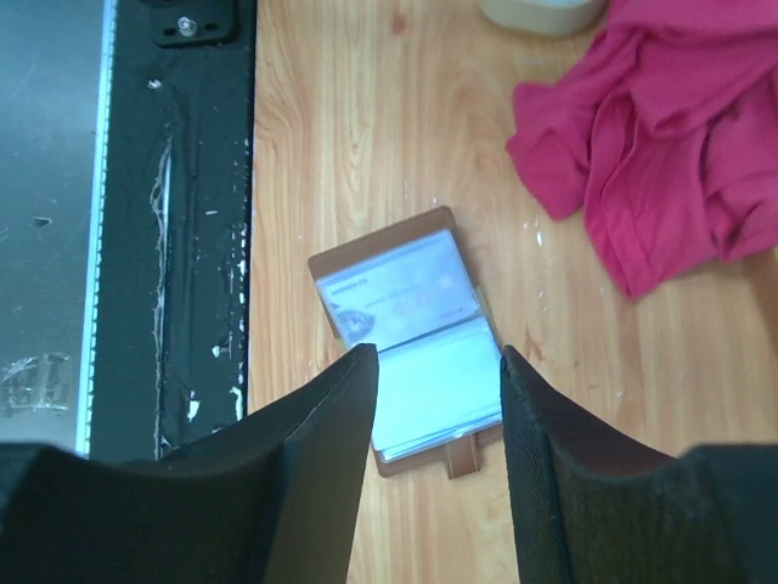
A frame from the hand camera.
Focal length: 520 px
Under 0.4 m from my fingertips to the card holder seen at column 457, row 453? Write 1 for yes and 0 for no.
1
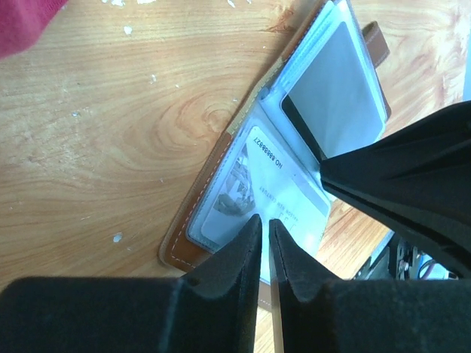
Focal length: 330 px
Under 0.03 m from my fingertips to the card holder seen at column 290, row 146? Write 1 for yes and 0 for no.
0
